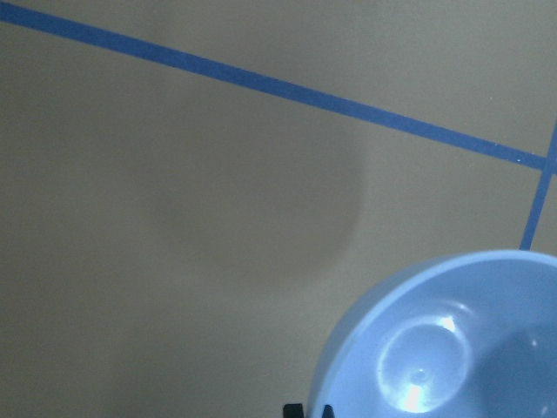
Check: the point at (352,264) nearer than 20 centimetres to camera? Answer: No.
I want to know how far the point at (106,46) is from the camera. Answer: 24.0 centimetres.
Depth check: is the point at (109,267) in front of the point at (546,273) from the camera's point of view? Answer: No.
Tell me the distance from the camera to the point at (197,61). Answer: 25.1 centimetres.
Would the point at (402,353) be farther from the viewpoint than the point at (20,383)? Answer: No.
